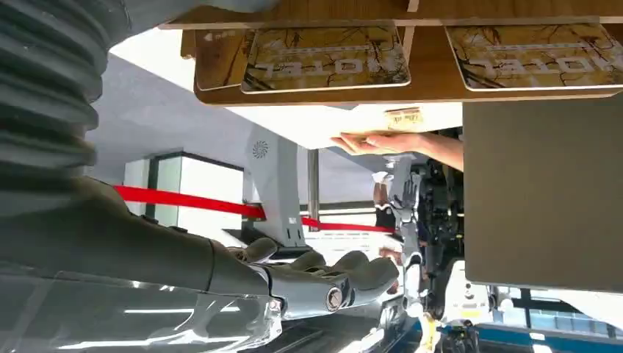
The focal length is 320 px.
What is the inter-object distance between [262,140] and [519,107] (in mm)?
1385

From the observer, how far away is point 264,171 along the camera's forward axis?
1.559 meters

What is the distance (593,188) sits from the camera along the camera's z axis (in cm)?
23.9

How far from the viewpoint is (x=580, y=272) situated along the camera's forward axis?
221mm

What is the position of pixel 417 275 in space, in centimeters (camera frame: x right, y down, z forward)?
(64.7, 58.9, 194.4)

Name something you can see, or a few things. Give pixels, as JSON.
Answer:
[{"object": "cards", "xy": [325, 58]}]

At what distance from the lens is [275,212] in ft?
4.894

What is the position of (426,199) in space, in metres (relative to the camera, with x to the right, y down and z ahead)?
(0.750, 0.134, 2.084)

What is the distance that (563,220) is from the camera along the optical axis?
0.784ft

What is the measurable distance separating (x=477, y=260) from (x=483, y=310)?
1.936 meters

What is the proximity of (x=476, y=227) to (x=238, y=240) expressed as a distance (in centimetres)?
123.9

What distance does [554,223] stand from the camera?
0.791 ft

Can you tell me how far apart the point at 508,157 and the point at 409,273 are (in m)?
1.828

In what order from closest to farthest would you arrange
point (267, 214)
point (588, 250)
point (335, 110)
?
point (588, 250), point (335, 110), point (267, 214)

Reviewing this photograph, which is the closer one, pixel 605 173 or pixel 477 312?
pixel 605 173

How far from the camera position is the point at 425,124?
58.1 cm

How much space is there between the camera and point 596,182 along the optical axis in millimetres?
240

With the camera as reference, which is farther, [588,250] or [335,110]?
[335,110]
